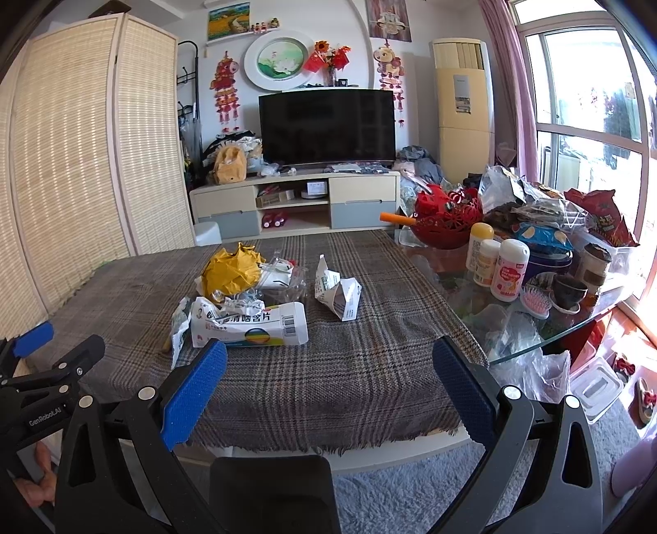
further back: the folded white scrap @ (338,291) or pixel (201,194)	pixel (201,194)
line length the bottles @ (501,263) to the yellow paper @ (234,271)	0.44 m
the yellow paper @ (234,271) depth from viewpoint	0.36 m
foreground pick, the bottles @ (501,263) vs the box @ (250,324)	the box
